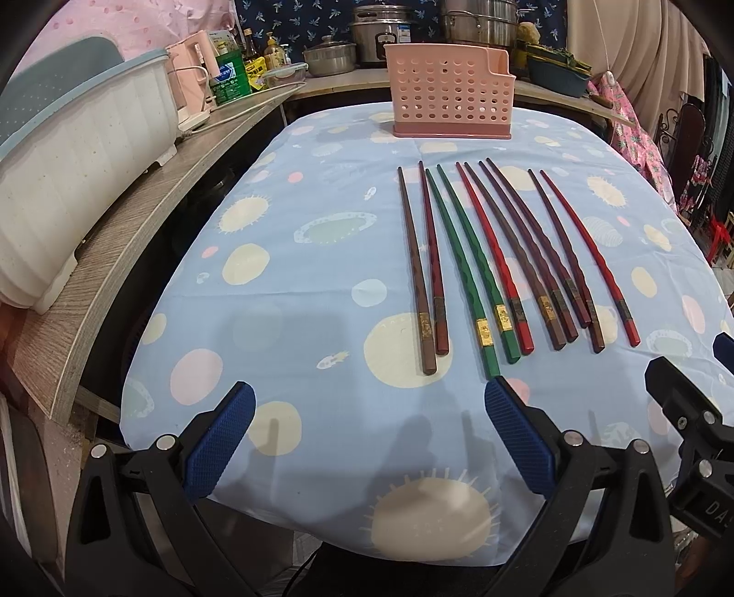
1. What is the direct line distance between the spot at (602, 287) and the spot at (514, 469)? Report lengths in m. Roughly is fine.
~0.16 m
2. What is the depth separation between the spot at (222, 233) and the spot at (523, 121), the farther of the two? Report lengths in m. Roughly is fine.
~0.13 m
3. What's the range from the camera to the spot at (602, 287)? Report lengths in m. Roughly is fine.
~0.17 m
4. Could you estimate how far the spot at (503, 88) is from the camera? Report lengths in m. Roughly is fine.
~0.29 m
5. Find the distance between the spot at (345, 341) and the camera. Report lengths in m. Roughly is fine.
~0.18 m
